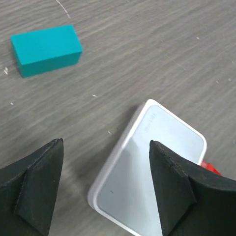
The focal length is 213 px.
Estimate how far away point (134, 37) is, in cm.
22.3
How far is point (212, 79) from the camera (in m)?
0.248
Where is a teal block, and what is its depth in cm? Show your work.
Pixel: (45, 49)
Endpoints: (42, 29), (52, 70)
Span in pixels = √((52 − 42)² + (70 − 29)²) = 42 px
Physical span ≈ 3.2 cm
Distance from the camera = focal length × physical span ÷ span in pixels = 213 × 3.2 ÷ 42 = 16.2 cm
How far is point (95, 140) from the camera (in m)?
0.185
